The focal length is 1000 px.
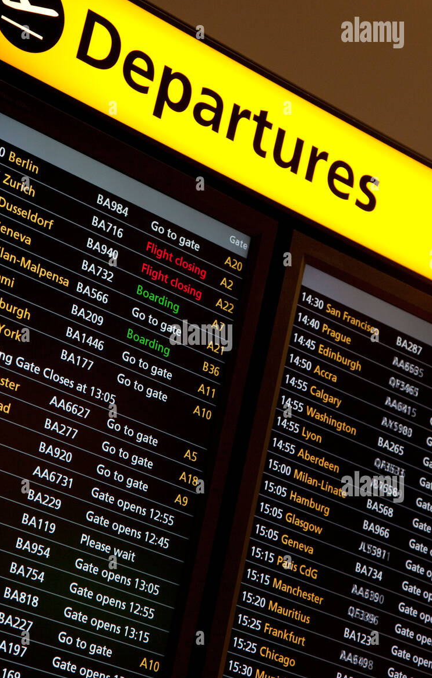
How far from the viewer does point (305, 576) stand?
2852 millimetres

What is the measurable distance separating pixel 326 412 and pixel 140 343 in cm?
66

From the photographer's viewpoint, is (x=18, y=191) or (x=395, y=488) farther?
(x=395, y=488)

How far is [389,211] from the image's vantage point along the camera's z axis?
3299 mm

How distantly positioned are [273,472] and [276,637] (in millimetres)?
456

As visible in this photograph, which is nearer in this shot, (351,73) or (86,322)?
(86,322)

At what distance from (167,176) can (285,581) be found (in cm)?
119

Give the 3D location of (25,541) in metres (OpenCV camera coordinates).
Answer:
(-0.46, 0.49, 2.41)

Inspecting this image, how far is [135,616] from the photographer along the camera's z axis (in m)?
2.54

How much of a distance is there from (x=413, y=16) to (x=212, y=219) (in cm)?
132

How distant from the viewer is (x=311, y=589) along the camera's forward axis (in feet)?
9.36

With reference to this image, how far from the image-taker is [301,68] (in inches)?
133

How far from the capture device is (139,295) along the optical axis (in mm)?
2733

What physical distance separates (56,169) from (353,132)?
1081 millimetres

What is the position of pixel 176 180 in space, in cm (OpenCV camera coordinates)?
(-11, -45, 284)

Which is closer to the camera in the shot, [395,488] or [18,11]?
[18,11]

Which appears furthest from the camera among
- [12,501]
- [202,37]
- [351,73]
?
[351,73]

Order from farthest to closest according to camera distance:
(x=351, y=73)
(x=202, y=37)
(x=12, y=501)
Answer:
(x=351, y=73), (x=202, y=37), (x=12, y=501)

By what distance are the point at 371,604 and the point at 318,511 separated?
32cm

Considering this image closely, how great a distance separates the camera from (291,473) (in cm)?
290

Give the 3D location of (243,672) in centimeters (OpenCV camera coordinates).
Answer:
(7, 90, 268)

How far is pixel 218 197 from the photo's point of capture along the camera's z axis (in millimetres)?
2911

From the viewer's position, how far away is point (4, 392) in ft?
8.03
